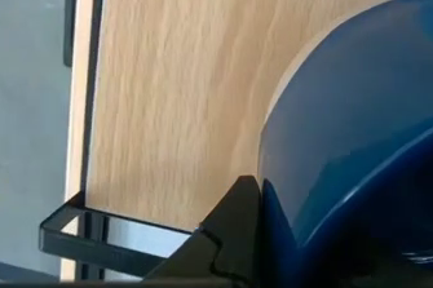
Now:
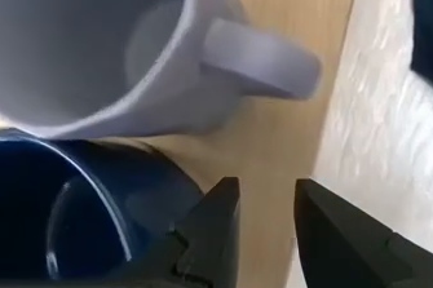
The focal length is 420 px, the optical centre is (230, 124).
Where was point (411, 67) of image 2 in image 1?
out of view
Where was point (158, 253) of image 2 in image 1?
on the gripper
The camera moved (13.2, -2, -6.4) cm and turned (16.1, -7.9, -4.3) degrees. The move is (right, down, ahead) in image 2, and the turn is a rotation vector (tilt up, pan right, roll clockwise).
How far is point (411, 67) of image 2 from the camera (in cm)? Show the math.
In image 1: out of view, so can't triangulate
Estimated depth ≈ 31.2 cm
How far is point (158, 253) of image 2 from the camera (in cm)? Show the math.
In image 1: it moves with the camera, so can't triangulate
Estimated depth ≈ 6.5 cm
